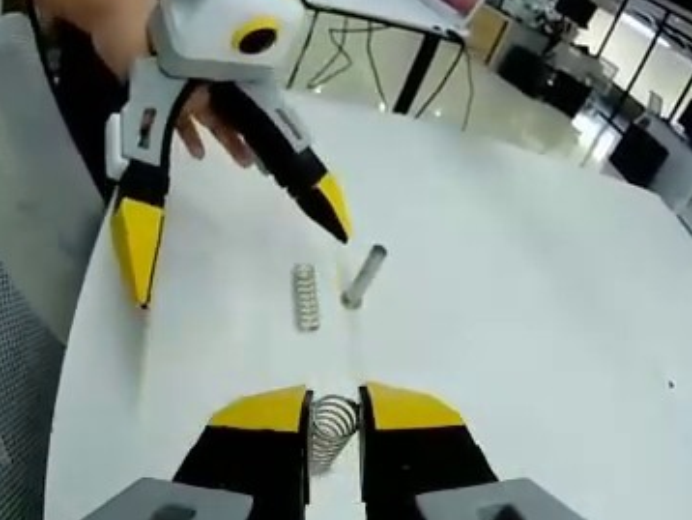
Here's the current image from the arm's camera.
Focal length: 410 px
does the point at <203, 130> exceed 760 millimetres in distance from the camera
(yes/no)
No

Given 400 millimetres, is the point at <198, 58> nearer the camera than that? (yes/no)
Yes

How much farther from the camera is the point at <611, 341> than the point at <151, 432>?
About 195 millimetres

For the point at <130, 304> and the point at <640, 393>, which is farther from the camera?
The point at <640, 393>

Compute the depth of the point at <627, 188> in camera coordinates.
About 832 millimetres

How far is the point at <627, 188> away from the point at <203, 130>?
About 957 millimetres

